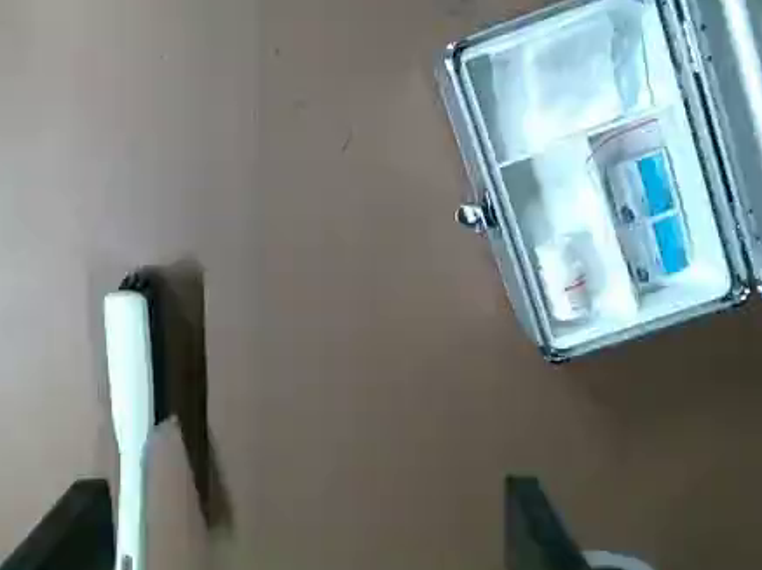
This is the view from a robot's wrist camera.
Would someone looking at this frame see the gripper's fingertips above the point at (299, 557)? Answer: Yep
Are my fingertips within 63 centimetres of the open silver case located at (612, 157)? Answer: Yep
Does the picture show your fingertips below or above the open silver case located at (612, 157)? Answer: Below
